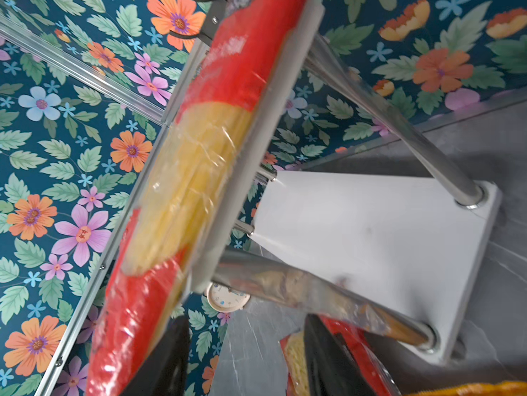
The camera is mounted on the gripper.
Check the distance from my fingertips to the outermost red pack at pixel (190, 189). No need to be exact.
Roughly 0.07m.
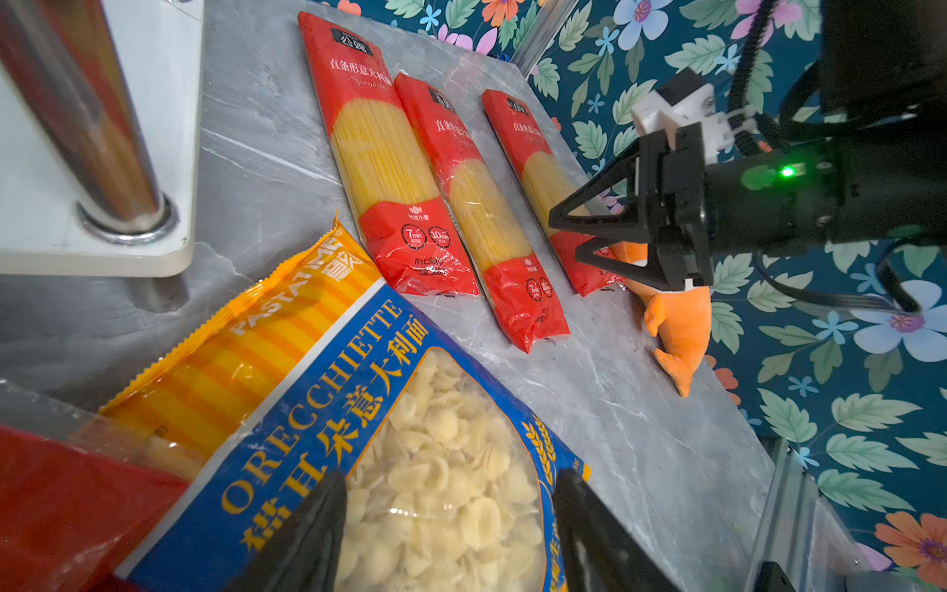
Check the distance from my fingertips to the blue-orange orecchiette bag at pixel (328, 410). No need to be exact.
Roughly 0.08m.
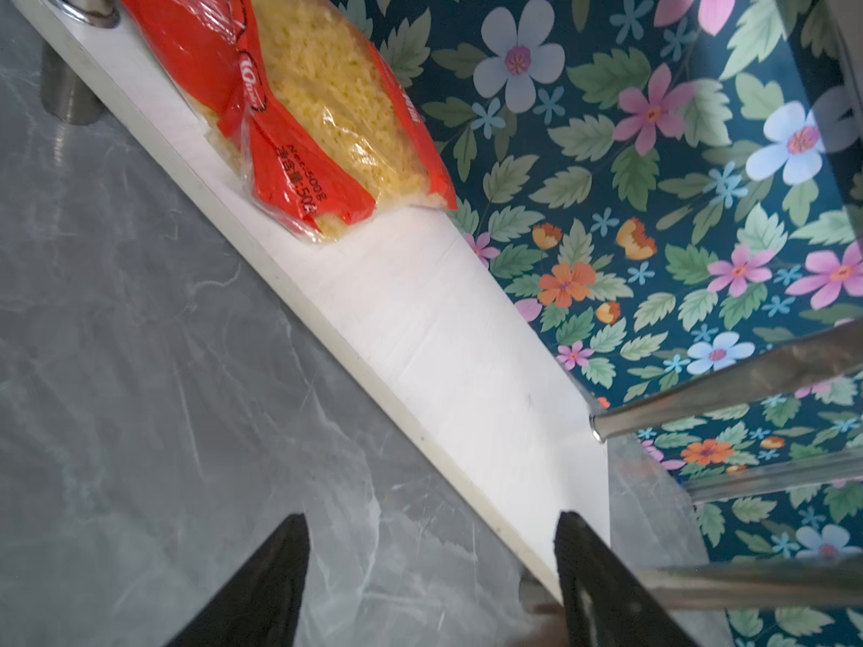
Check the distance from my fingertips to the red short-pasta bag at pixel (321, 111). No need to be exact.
Roughly 0.20m.
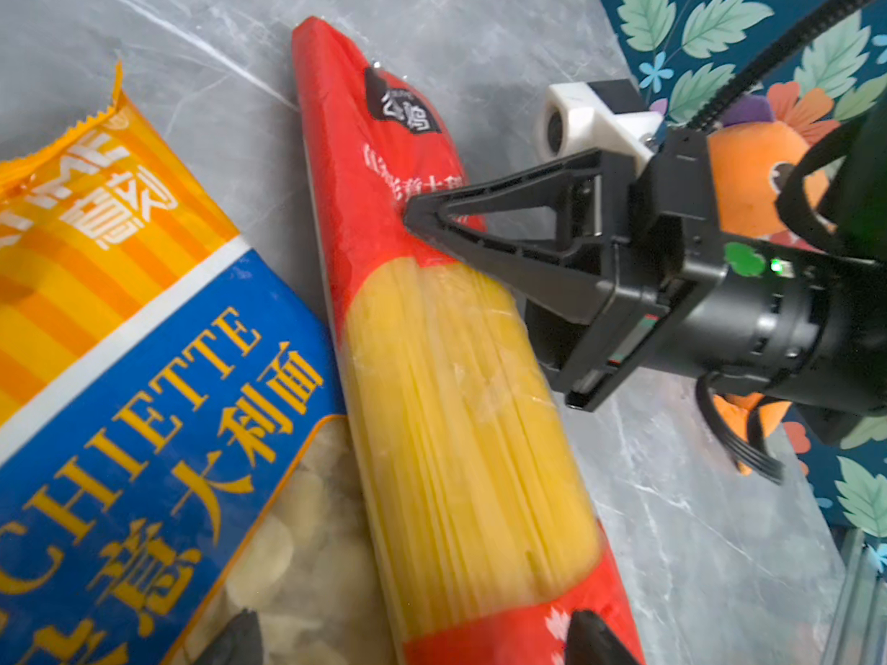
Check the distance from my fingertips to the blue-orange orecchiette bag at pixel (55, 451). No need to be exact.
Roughly 0.08m.
